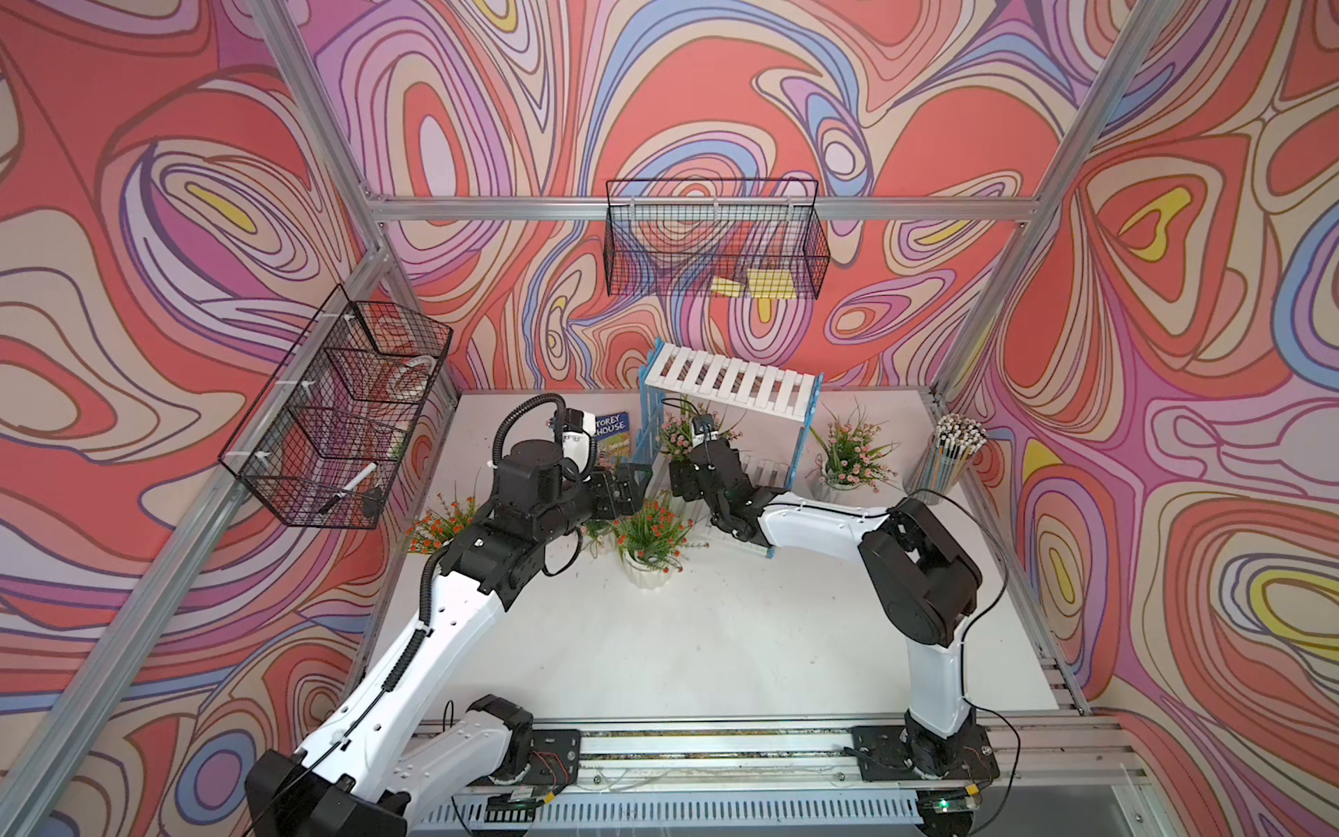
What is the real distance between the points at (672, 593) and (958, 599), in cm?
50.2
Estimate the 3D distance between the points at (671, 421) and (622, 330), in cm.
33.5
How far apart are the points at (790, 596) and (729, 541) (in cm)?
14.4
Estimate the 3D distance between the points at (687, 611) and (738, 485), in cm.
28.2
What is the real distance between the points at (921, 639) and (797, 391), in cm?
43.4
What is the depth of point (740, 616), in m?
0.890
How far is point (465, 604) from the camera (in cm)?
47.4
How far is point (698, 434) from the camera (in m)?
0.835
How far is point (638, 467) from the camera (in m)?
0.673
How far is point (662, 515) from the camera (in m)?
0.831
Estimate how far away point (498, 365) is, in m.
1.205
